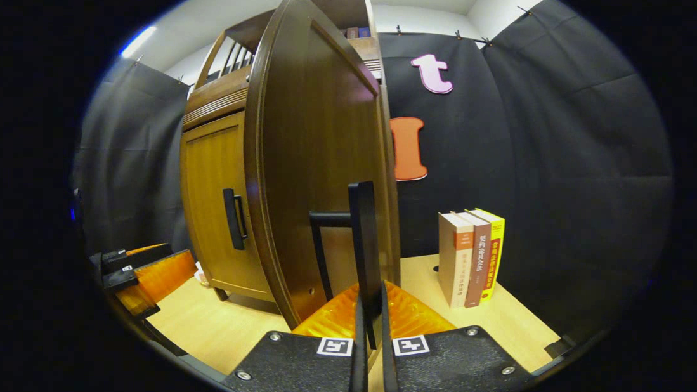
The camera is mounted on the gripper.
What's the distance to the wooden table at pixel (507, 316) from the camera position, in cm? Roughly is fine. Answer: 30 centimetres
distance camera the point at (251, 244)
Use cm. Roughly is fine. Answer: 43 centimetres
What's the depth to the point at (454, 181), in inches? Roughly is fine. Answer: 33 inches
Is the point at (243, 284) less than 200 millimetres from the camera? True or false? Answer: false
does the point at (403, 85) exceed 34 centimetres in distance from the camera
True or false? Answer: true
